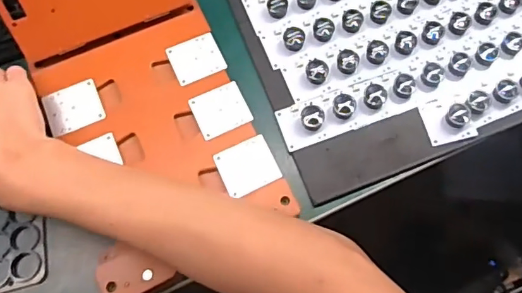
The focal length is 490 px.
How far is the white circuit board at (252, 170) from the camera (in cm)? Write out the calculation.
Opposite edges: (221, 179), (272, 154)
Actual size ≈ 5.1 cm
Size in the image = √((272 - 221)² + (179 - 154)²) = 57 px
Distance = focal length · actual size / size in the image = 490 · 5.1 / 57 = 43.8 cm
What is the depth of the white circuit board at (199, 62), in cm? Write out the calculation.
Opposite edges: (172, 68), (220, 50)
Actual size ≈ 5.1 cm
Size in the image = √((220 - 172)² + (68 - 50)²) = 51 px
Distance = focal length · actual size / size in the image = 490 · 5.1 / 51 = 49.0 cm
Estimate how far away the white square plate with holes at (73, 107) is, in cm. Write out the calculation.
Opposite edges: (46, 118), (100, 98)
Actual size ≈ 5.3 cm
Size in the image = √((100 - 46)² + (118 - 98)²) = 58 px
Distance = focal length · actual size / size in the image = 490 · 5.3 / 58 = 44.8 cm
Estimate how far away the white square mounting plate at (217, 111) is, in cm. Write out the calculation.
Opposite edges: (196, 122), (245, 100)
Actual size ≈ 5.0 cm
Size in the image = √((245 - 196)² + (122 - 100)²) = 54 px
Distance = focal length · actual size / size in the image = 490 · 5.0 / 54 = 45.4 cm
